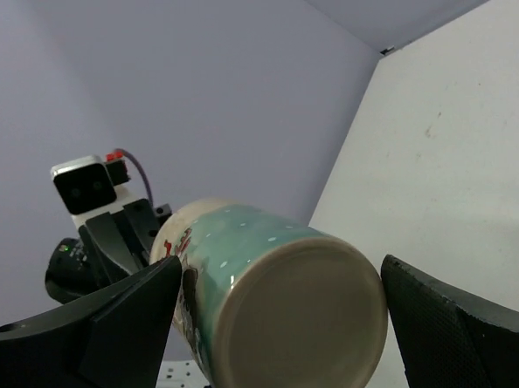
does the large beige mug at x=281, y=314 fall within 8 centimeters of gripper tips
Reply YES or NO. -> YES
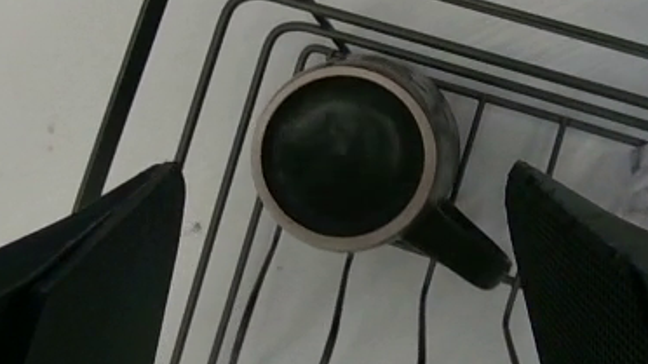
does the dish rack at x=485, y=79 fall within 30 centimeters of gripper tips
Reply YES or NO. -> YES
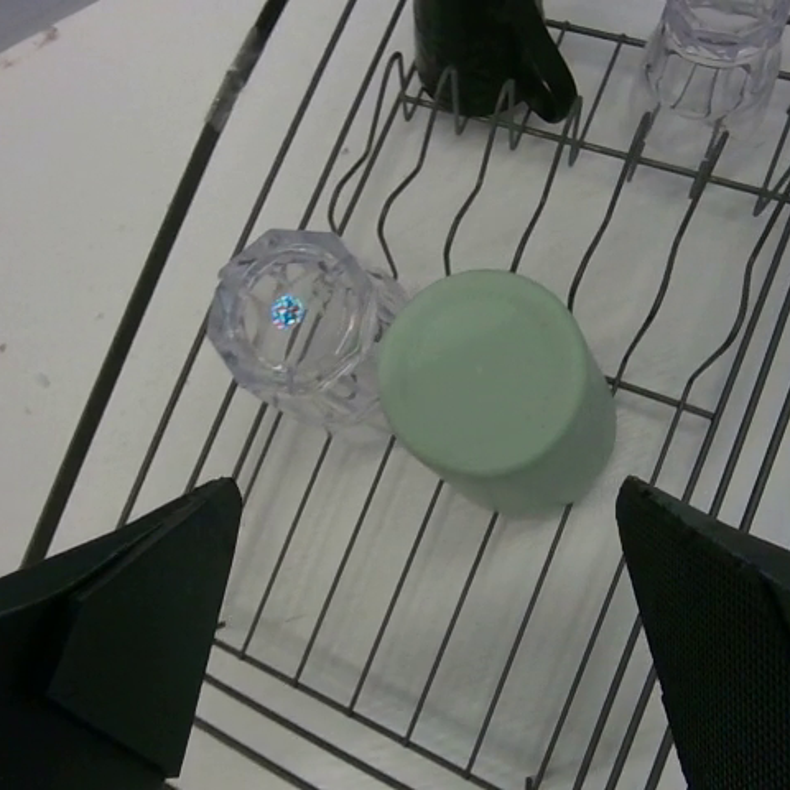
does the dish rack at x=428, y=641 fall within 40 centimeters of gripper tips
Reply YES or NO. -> YES
